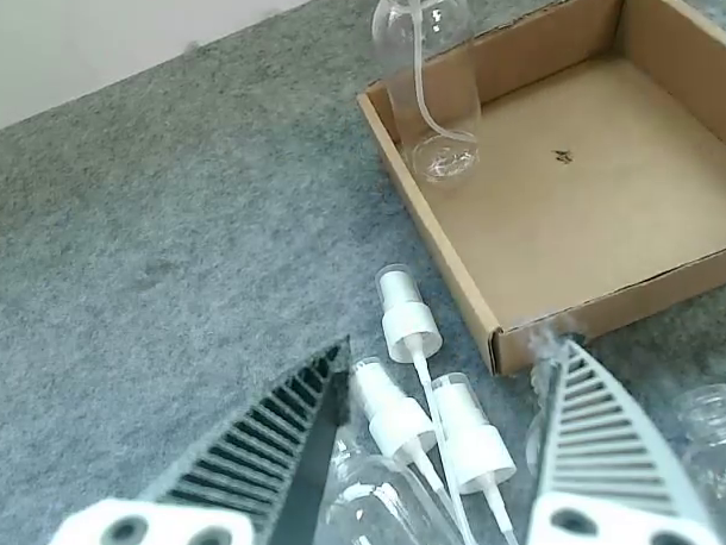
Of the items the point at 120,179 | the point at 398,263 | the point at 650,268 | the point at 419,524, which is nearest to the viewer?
the point at 419,524

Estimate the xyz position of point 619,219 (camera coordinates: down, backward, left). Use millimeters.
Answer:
(-24, -244, -116)

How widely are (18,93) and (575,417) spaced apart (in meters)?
0.451

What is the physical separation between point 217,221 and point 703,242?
242 mm

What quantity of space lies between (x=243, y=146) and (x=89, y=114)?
144mm

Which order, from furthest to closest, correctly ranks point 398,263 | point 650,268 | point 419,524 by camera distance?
point 398,263, point 650,268, point 419,524

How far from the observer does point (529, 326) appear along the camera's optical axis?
7.36 inches

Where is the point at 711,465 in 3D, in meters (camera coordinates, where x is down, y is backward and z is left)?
(0.067, -0.187, -0.121)

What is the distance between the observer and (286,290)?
270 millimetres

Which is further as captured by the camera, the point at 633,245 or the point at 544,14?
the point at 544,14

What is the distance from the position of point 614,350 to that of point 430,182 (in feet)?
0.399

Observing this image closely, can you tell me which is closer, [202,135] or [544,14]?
[544,14]

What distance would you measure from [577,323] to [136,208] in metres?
0.262

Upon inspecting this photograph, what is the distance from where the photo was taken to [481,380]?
0.731 ft

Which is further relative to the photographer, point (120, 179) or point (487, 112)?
point (120, 179)

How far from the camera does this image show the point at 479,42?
0.272 metres

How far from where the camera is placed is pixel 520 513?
194 mm

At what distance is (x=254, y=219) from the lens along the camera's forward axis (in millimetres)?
302

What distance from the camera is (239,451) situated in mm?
96

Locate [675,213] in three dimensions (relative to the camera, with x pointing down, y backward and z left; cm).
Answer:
(-2.6, -23.8, -13.8)

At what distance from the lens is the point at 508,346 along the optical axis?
0.197 meters

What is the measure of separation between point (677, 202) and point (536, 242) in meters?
0.063

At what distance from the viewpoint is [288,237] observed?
0.289m
